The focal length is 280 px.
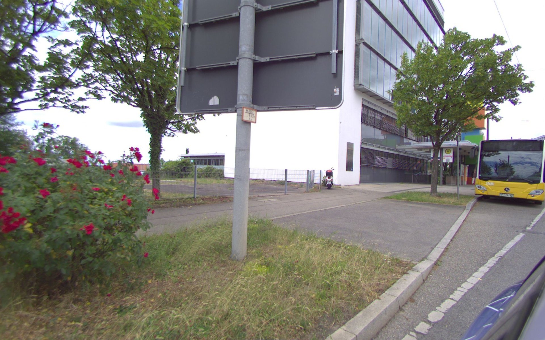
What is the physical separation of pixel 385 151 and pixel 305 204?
17.8 meters

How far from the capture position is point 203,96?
15.3ft

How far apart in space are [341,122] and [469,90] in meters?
8.21

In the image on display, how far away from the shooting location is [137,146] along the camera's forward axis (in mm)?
3300

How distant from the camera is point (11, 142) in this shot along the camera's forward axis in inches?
943

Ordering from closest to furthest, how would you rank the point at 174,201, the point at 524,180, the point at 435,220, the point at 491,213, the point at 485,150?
the point at 435,220 → the point at 174,201 → the point at 491,213 → the point at 524,180 → the point at 485,150

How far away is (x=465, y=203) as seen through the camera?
1157 cm

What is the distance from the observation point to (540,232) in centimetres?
707

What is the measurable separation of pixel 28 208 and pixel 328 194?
11982 mm

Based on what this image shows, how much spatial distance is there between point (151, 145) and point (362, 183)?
15786mm

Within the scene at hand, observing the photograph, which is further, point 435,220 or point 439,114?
point 439,114

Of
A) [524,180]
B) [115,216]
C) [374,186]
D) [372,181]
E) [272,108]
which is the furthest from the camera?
[372,181]

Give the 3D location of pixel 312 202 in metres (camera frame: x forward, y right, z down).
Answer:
(10.50, 1.63, 1.29)

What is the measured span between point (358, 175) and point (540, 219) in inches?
481

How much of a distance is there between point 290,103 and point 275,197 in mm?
7794

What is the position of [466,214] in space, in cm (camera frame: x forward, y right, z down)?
(905, 634, 149)

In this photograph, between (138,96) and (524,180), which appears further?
(524,180)

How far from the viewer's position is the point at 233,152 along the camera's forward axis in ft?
91.6

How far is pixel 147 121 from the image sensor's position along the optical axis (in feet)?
32.2

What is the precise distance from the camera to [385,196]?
13.0 m

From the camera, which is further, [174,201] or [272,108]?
[174,201]

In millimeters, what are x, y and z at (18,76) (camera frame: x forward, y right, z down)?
(7033, -6243, -2166)

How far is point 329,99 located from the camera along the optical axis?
3.96 meters
